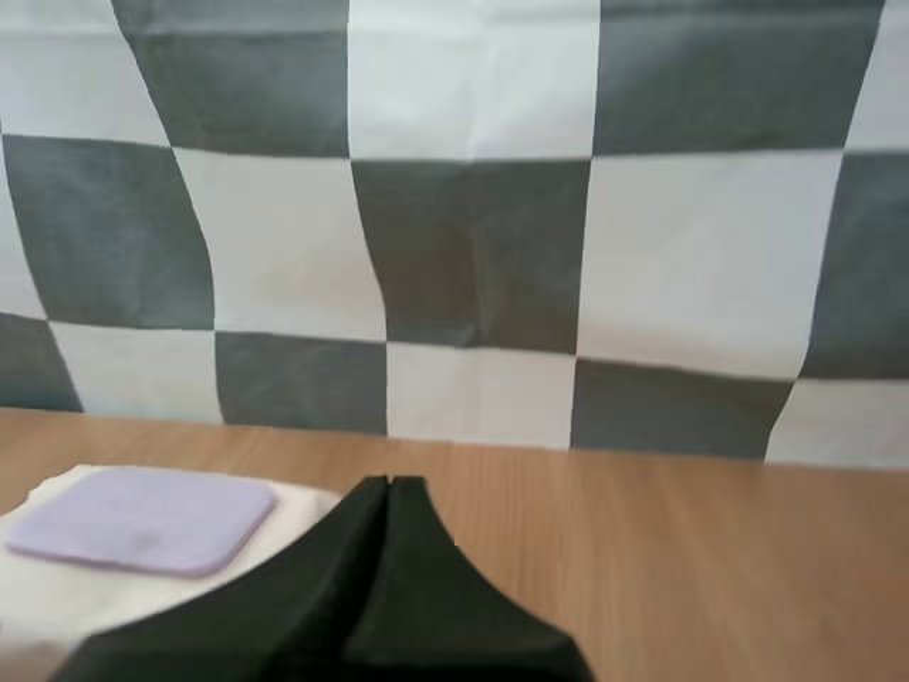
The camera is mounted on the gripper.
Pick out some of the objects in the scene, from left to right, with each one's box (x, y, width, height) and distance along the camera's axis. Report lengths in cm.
1. checkered cloth: [0, 0, 909, 466]; 36.2 cm
2. white cloth: [0, 465, 339, 217]; 22.1 cm
3. purple sponge: [6, 467, 271, 110]; 25.1 cm

